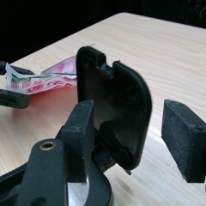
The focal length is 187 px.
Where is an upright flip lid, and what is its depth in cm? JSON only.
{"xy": [116, 106], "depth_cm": 11.7}
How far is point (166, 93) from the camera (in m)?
0.31
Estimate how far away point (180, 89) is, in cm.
31.8
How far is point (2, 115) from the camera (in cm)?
33.0
